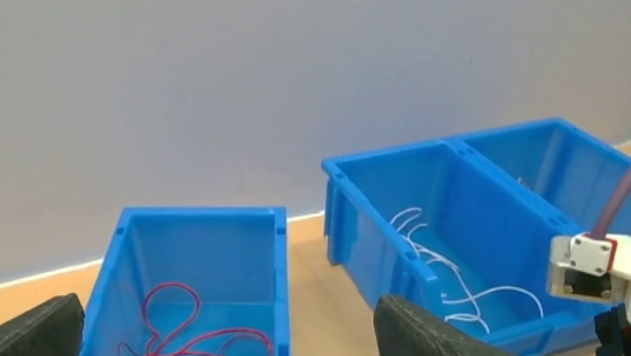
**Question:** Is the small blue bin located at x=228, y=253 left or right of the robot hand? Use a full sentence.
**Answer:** In the photo, the small blue bin located at x=228, y=253 is found to the left of the gripper.

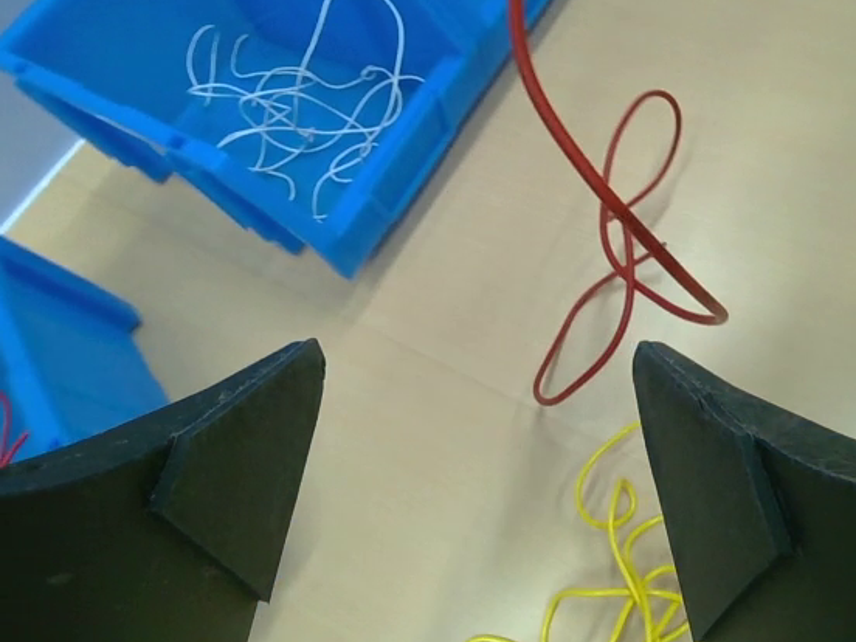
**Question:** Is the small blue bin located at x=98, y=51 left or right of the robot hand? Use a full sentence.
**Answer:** In the photo, the small blue bin located at x=98, y=51 is found to the left of the gripper.

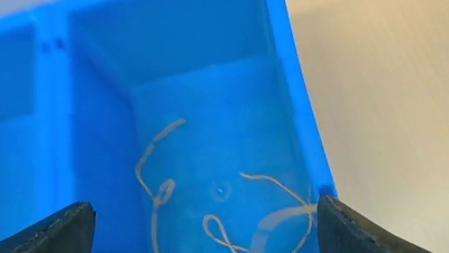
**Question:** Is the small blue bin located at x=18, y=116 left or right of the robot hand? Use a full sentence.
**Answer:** In the photo, the small blue bin located at x=18, y=116 is found to the left of the gripper.

